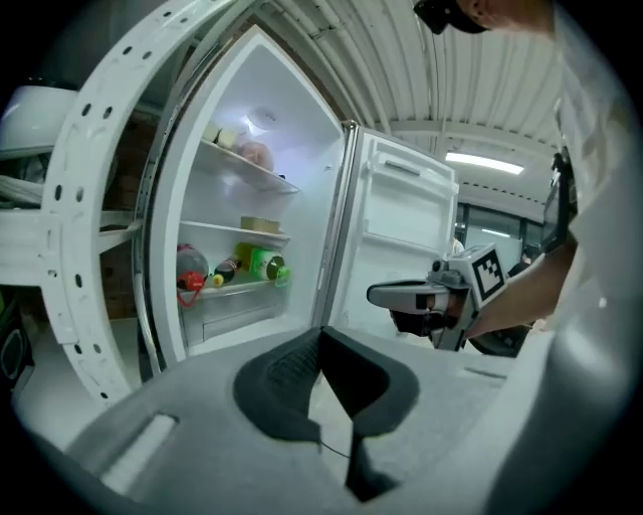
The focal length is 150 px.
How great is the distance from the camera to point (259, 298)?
0.497 metres

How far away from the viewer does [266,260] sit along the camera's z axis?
518 mm

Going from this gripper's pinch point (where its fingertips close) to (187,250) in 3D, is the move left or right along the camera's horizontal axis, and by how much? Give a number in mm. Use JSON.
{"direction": "left", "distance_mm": 343}

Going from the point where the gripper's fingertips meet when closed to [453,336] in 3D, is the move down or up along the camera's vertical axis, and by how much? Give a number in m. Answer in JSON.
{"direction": "down", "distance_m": 0.057}

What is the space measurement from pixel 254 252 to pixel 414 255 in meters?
0.596

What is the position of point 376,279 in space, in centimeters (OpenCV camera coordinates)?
(19.2, 8.1, 51.0)

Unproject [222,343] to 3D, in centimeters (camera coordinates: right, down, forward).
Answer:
(-28.4, 25.2, 35.6)

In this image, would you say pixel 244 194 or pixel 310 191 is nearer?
pixel 310 191

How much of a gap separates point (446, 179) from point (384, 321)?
0.609 m

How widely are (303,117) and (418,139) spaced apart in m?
2.372

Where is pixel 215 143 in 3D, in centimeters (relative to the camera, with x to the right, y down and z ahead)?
(-26.5, -28.2, 28.2)

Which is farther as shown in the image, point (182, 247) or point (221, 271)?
point (221, 271)

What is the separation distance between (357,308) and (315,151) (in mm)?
626

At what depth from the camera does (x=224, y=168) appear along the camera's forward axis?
437 mm

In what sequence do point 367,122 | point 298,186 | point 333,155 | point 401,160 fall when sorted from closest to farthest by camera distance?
point 401,160, point 333,155, point 298,186, point 367,122

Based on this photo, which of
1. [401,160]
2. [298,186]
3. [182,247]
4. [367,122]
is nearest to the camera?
[182,247]

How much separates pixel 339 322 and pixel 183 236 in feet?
2.173

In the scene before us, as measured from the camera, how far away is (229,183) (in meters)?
0.573

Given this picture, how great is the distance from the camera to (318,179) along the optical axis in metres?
0.539

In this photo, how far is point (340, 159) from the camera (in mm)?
498

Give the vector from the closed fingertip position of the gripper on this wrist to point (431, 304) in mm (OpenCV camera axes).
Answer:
(130, 7, 51)

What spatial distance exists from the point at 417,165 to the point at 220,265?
759mm

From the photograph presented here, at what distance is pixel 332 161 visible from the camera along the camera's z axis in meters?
0.511

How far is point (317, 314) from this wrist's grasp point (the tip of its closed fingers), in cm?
46.2

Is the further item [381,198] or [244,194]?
[244,194]

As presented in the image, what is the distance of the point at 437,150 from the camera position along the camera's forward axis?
174.8 centimetres

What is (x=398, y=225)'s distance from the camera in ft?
1.606
